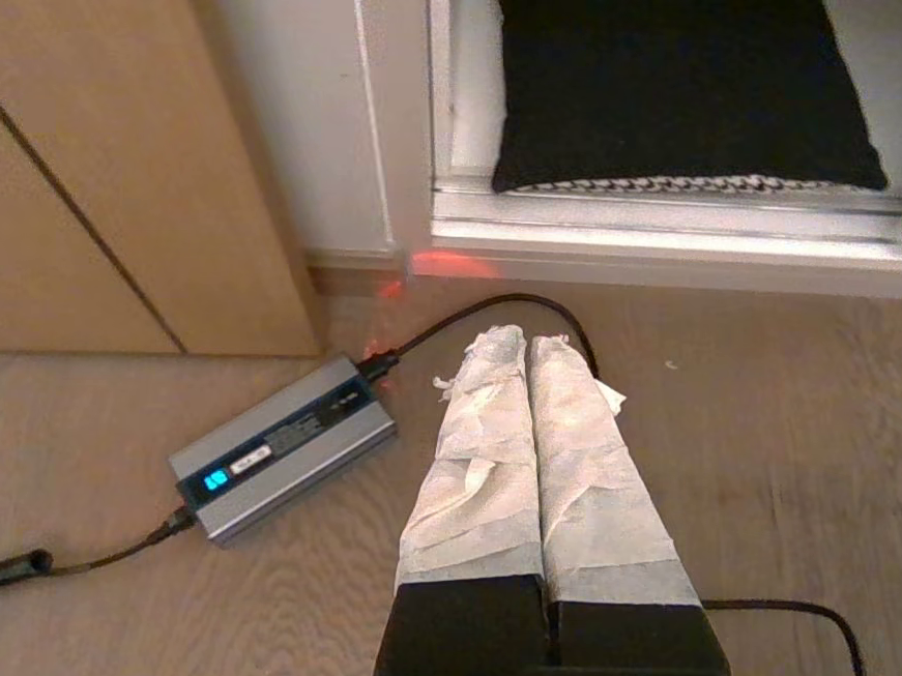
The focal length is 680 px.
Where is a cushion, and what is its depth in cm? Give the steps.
Location: (680, 93)
Opposite edges: (505, 96), (857, 96)
Span in the image = 857 − 505 = 352 px
True span ≈ 40.7 cm
Depth = focal length × true span / span in the image = 680 × 40.7 / 352 = 78.6 cm
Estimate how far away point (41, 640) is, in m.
0.675
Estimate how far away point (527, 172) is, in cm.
75.0
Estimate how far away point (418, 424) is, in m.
0.770
